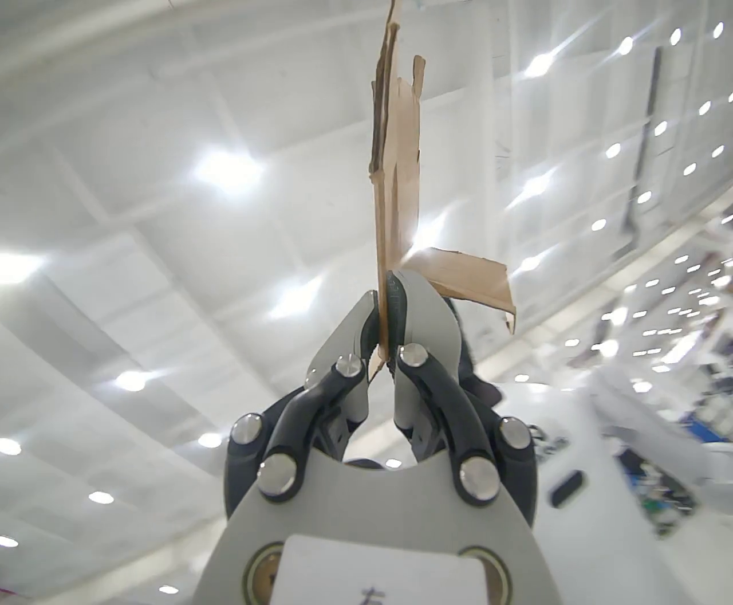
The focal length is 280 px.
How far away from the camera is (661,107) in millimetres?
3844

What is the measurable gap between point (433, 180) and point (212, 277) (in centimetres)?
321.3

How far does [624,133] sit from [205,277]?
6.372m

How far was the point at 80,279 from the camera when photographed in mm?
3012

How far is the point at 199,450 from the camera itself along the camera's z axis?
139.95 inches

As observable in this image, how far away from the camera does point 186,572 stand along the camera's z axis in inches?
130.37

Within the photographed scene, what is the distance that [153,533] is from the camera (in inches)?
142.61

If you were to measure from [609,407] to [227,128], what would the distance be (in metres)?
3.711

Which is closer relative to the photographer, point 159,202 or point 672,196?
point 159,202

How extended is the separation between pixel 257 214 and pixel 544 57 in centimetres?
402.6

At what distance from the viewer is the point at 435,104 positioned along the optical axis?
10.770 feet

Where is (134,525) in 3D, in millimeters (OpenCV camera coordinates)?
(-3334, 3207, 3441)

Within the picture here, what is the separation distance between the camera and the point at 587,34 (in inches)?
125.36

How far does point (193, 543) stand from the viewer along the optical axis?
11.802 ft

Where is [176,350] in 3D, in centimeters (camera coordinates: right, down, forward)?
(-258.2, 74.6, 348.4)

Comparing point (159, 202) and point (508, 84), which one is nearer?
point (159, 202)

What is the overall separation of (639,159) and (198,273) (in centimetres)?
687.5

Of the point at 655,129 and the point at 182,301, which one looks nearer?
the point at 182,301

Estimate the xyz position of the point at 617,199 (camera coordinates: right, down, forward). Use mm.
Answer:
(4099, -1584, 4564)

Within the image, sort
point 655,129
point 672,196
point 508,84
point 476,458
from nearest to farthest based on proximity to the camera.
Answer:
1. point 476,458
2. point 508,84
3. point 655,129
4. point 672,196

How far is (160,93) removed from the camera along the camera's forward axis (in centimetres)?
257.2

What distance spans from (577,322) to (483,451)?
623.9 centimetres

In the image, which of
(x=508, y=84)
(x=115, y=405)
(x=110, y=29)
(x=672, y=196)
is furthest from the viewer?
(x=672, y=196)
